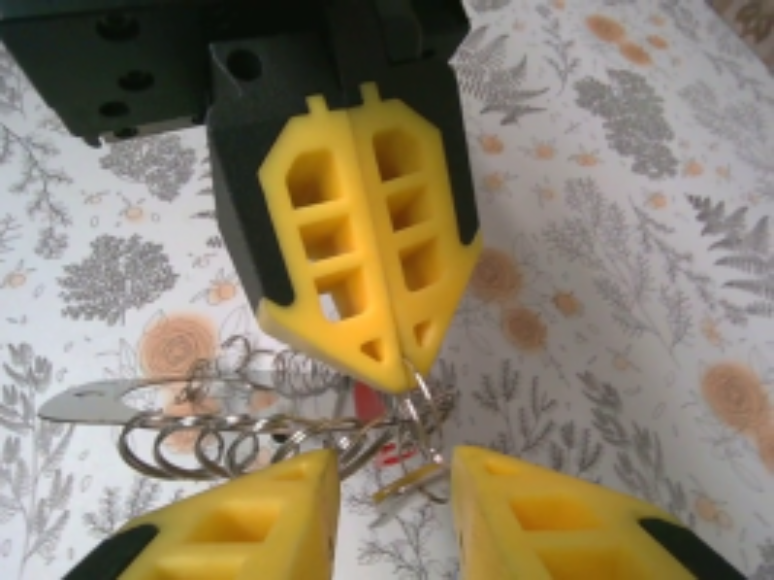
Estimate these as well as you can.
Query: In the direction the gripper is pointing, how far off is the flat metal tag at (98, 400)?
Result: I'd say 12.5 cm.
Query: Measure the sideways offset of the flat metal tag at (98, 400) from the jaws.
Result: About 15.0 cm left, I think.
